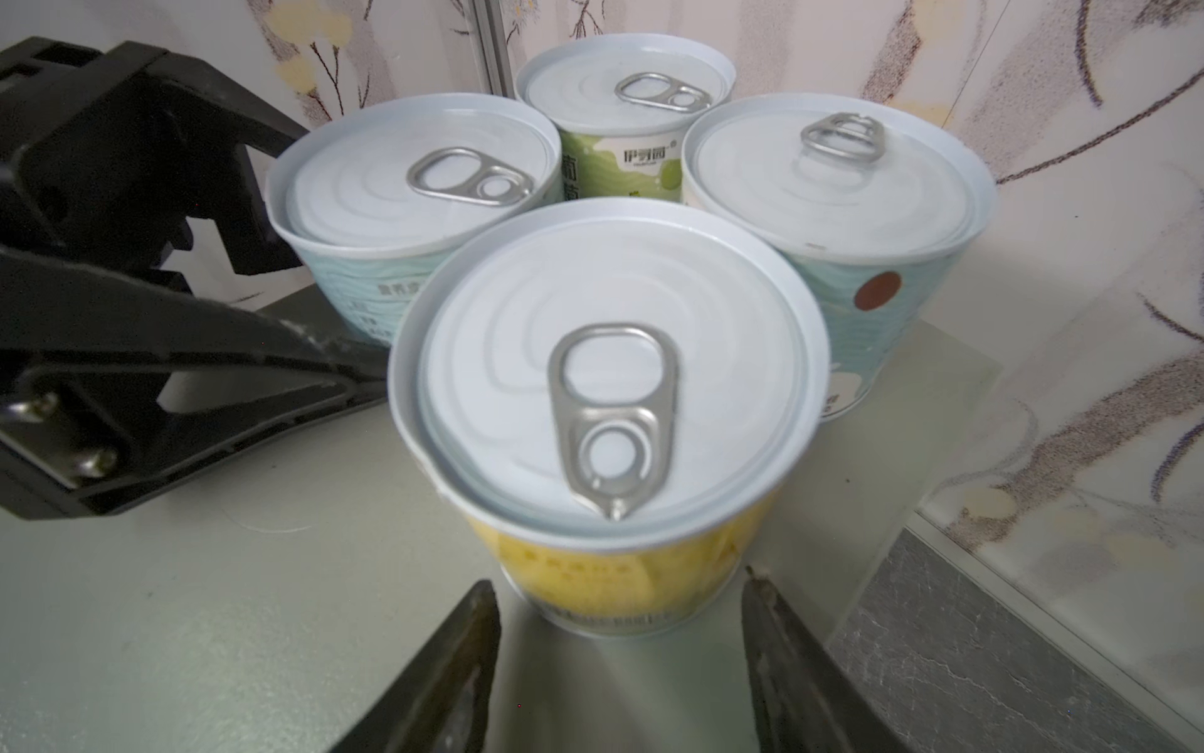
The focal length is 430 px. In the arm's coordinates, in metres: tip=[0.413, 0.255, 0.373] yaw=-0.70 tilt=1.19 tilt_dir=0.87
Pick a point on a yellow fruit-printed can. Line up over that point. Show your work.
Yellow fruit-printed can: pixel (608, 359)
Where the gripper would land: (613, 604)
Gap right in the image ≈ 0.000 m
Gap up in the image ≈ 0.026 m
Image right, in the arm's axes = (cos(yaw), sin(yaw)) = (cos(-0.70), sin(-0.70)) = (0.765, -0.644)
Image up, in the arm's axes = (-sin(yaw), cos(yaw)) = (0.644, 0.765)
Move = gap right × image right + gap up × image up = 0.000 × (0.765, -0.644) + 0.026 × (0.644, 0.765) = (0.017, 0.020) m
Goal = tip + move = (0.413, 0.255) + (0.017, 0.020) = (0.430, 0.275) m
Distance to move = √(0.017² + 0.020²) = 0.026 m
Lined up already (within 0.02 m)? 0.026 ≥ 0.02, so no
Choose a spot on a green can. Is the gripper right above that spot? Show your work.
Green can: pixel (624, 90)
Where the gripper would land: (613, 604)
Gap right in the image ≈ 0.005 m
Gap up in the image ≈ 0.137 m
Image right, in the arm's axes = (cos(yaw), sin(yaw)) = (cos(-0.70), sin(-0.70)) = (0.765, -0.644)
Image up, in the arm's axes = (-sin(yaw), cos(yaw)) = (0.644, 0.765)
Move = gap right × image right + gap up × image up = 0.005 × (0.765, -0.644) + 0.137 × (0.644, 0.765) = (0.092, 0.102) m
Goal = tip + move = (0.413, 0.255) + (0.092, 0.102) = (0.505, 0.357) m
Distance to move = √(0.092² + 0.102²) = 0.137 m
Lined up (within 0.02 m)? 0.137 ≥ 0.02, so no
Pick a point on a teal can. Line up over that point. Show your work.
Teal can: pixel (863, 192)
Where the gripper would land: (613, 604)
Gap right in the image ≈ 0.062 m
Gap up in the image ≈ 0.073 m
Image right, in the arm's axes = (cos(yaw), sin(yaw)) = (cos(-0.70), sin(-0.70)) = (0.765, -0.644)
Image up, in the arm's axes = (-sin(yaw), cos(yaw)) = (0.644, 0.765)
Move = gap right × image right + gap up × image up = 0.062 × (0.765, -0.644) + 0.073 × (0.644, 0.765) = (0.094, 0.016) m
Goal = tip + move = (0.413, 0.255) + (0.094, 0.016) = (0.507, 0.271) m
Distance to move = √(0.094² + 0.016²) = 0.095 m
Lined up already (within 0.02 m)? 0.095 ≥ 0.02, so no
